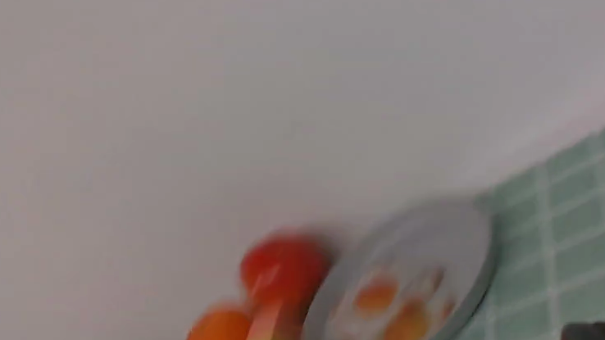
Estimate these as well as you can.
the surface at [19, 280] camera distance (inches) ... 32.1
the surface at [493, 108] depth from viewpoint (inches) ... 23.5
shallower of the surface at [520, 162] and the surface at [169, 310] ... surface at [520, 162]
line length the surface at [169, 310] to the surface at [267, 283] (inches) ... 7.8
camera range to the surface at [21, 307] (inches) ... 33.2
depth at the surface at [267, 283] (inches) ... 25.5
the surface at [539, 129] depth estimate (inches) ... 23.5
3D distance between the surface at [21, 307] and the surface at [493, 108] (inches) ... 22.0
